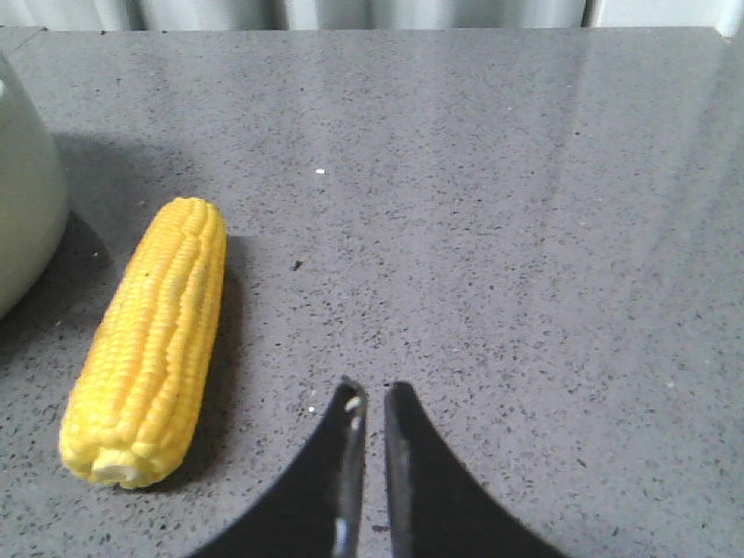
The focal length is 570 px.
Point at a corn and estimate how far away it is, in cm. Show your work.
Pixel: (152, 337)
Edges: (99, 326), (210, 360)
Size in the image = √((210 − 99)² + (360 − 326)²) = 116 px
Actual size ≈ 4.8 cm
Depth = focal length × actual size ÷ size in the image = 570 × 4.8 ÷ 116 = 23.6 cm
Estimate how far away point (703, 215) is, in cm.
36.0
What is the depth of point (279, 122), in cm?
45.8
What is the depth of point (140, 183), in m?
0.399
